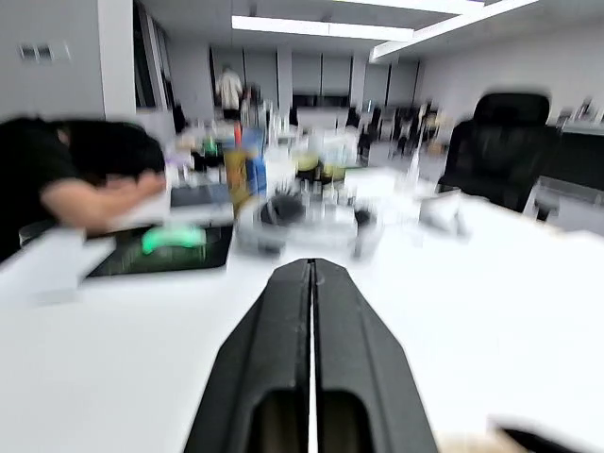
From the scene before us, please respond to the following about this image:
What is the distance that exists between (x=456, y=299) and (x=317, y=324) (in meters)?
0.370

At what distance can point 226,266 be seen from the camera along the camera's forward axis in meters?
0.435

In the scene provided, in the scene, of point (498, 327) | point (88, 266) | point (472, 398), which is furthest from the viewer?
point (88, 266)

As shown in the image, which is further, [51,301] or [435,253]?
[435,253]

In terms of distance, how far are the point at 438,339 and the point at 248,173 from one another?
44.5cm

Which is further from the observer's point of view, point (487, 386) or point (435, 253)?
point (435, 253)

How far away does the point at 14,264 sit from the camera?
43.0cm

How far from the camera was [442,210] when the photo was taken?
1.895 ft

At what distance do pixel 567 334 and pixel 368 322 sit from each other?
395 mm

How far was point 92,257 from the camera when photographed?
45.5cm

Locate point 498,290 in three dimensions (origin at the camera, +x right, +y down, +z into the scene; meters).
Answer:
(0.261, 0.058, 0.393)

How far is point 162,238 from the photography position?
510 mm

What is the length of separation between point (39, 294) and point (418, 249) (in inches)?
21.79

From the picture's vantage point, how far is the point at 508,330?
0.330 meters

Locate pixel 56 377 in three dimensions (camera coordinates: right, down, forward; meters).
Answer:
(-0.241, 0.123, 0.271)

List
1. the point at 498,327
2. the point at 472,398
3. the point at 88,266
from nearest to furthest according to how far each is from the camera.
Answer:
the point at 472,398
the point at 498,327
the point at 88,266

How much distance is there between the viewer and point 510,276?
42.0cm

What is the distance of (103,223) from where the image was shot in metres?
0.545

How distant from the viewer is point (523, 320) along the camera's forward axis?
344 mm

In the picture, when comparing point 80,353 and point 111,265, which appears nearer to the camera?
point 80,353

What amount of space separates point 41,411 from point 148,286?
175mm

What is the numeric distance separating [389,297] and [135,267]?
372 millimetres

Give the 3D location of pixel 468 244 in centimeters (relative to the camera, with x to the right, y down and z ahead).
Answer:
(28.2, -0.5, 50.3)
